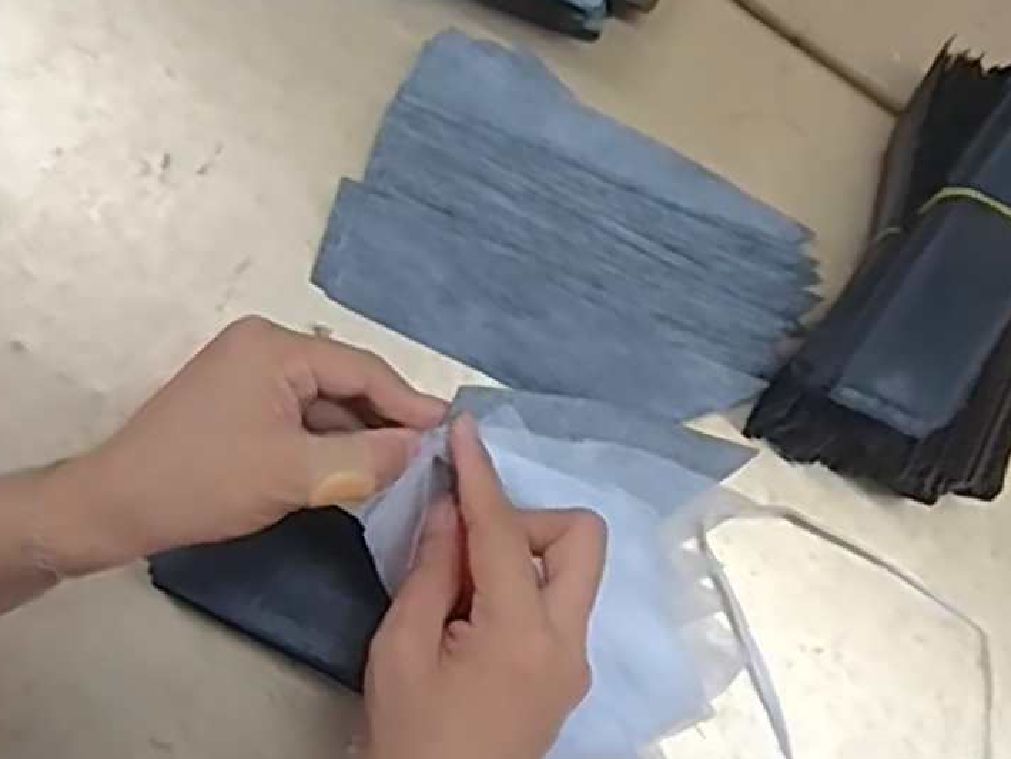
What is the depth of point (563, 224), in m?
0.499
